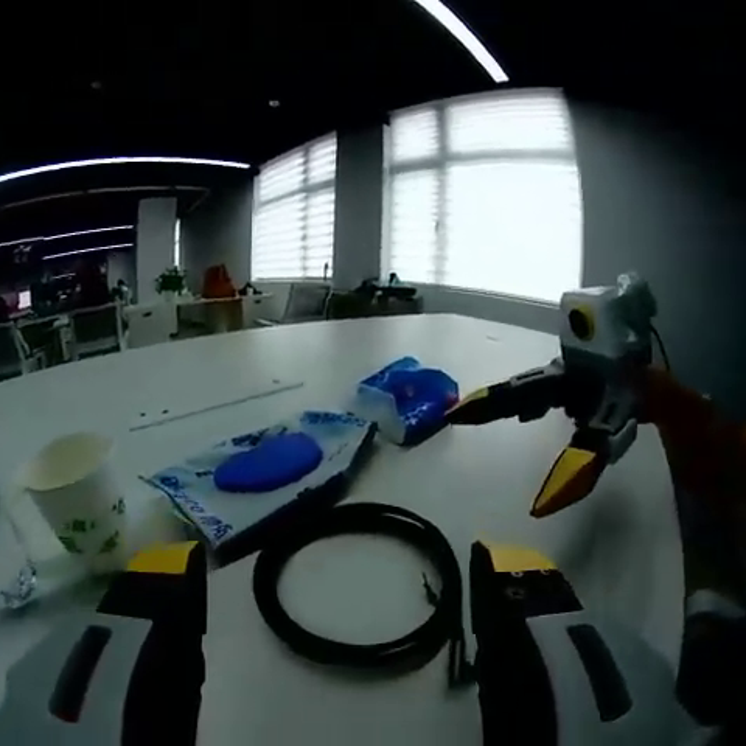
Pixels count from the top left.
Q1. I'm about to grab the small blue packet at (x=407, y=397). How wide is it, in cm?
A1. About 10.5 cm

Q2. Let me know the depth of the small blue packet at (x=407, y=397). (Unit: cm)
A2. About 38.5 cm

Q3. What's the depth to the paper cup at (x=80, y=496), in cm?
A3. About 12.7 cm

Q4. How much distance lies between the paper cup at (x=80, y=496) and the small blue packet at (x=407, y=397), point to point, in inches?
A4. About 13.4 in

